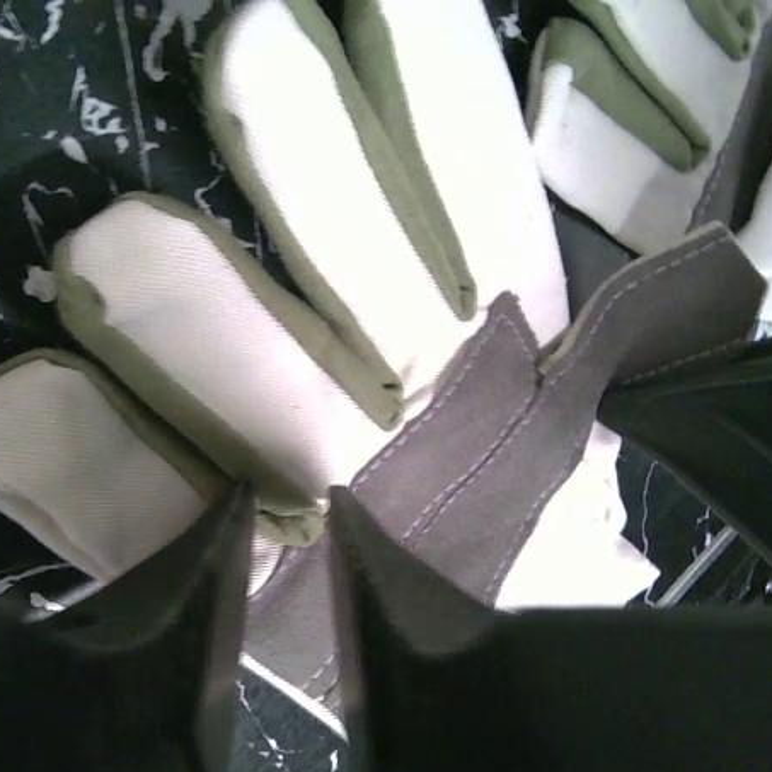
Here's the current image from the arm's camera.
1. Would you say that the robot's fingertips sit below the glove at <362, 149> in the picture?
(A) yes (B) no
A
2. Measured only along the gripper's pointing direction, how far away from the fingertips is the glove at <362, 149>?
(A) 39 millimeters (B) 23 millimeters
A
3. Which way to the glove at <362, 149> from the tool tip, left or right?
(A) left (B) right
B
